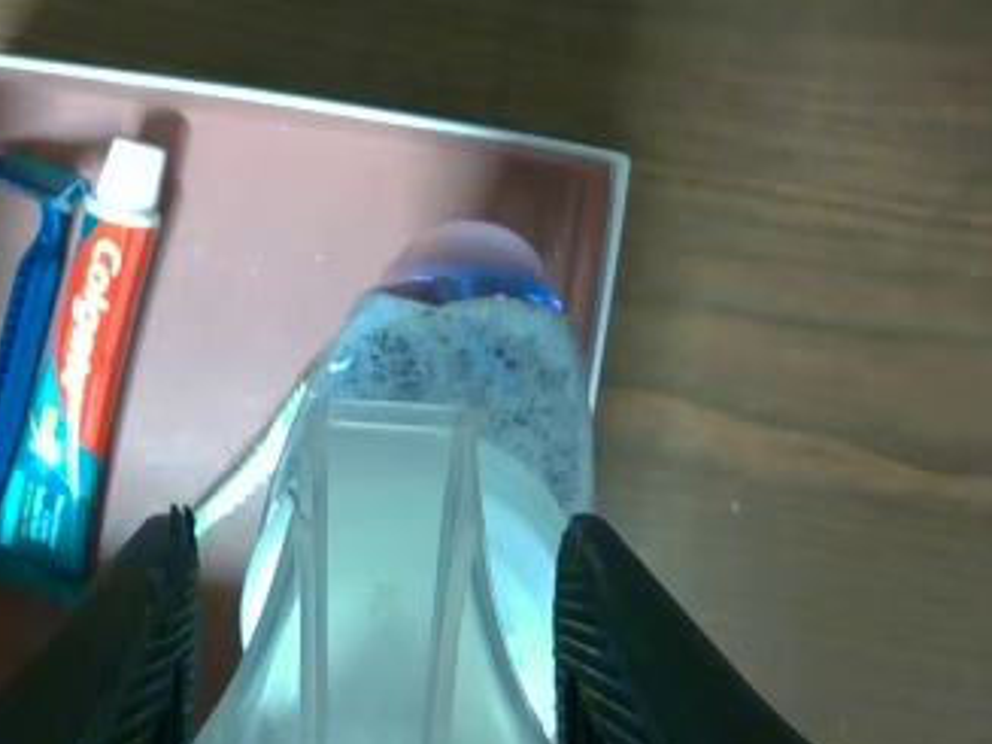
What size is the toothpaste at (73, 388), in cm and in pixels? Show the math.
Real size ≈ 14.3 cm
Edges: (35, 588), (122, 141)
Size in the image = √((122 − 35)² + (588 − 141)²) = 455 px
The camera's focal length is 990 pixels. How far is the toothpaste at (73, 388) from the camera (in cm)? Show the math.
Distance = focal length × real size / size in the image = 990 × 14.3 / 455 = 31.1 cm
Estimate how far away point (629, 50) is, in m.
0.29
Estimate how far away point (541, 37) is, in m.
0.29
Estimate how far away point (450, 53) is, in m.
0.29
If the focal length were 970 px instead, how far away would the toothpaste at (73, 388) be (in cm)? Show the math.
Distance = focal length × real size / size in the image = 970 × 14.3 / 455 = 30.5 cm
